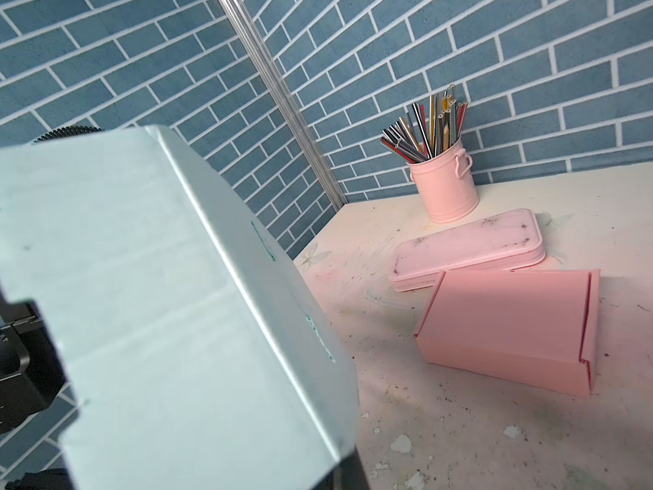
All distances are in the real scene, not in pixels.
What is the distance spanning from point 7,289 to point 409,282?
17.32 inches

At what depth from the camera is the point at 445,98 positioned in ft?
1.552

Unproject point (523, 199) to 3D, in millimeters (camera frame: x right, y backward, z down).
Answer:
(315, -497, -67)

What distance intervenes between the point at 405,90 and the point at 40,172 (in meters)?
0.647

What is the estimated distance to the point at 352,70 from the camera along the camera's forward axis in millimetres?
673

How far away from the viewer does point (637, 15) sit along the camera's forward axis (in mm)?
377

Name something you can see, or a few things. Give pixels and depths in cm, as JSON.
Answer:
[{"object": "case", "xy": [467, 250], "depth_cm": 42.5}, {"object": "pink box", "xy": [510, 330], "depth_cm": 28.7}, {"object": "cup", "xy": [446, 188], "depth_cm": 52.4}]

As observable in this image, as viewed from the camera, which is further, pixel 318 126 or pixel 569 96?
pixel 318 126

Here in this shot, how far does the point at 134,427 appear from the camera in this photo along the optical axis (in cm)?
6.0

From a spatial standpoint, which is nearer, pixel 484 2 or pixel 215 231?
pixel 215 231

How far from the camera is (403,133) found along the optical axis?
57.1cm

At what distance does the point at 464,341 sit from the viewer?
30.3 cm

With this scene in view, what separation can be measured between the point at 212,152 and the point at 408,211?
1.533 ft

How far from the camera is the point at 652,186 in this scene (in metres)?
0.386

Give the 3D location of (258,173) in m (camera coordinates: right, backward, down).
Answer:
(-0.174, -0.810, -0.168)

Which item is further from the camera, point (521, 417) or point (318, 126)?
point (318, 126)

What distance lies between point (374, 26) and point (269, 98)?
1.119 feet

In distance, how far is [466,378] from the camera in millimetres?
317
